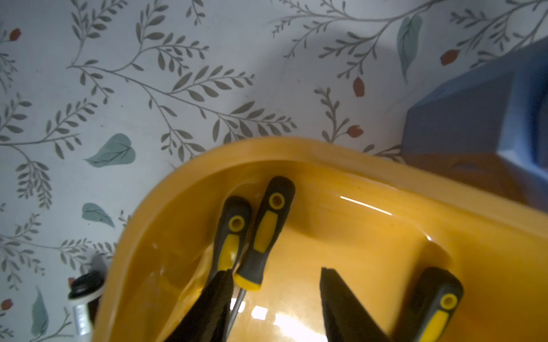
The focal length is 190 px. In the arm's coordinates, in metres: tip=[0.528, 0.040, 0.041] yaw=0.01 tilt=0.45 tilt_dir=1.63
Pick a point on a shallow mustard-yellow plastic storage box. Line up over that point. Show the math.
Shallow mustard-yellow plastic storage box: pixel (381, 220)
Where the gripper would land: (274, 258)
Error right in the image: about 0.063 m
Error up in the image: about 0.022 m
Image right, in the arm's axes = (cos(yaw), sin(yaw)) = (cos(0.01), sin(0.01)) = (1.000, 0.010)
Image up, in the arm's axes = (-sin(yaw), cos(yaw)) = (-0.010, 1.000)
Move = error right * image right + error up * image up = 0.063 * (1.000, 0.010) + 0.022 * (-0.010, 1.000) = (0.063, 0.023) m
Goal = tip + move = (0.528, 0.040) + (0.063, 0.023) = (0.591, 0.063) m
Length of the move = sqrt(0.063^2 + 0.023^2) = 0.067 m
Lined up already (within 0.02 m)? 0.067 >= 0.02, so no
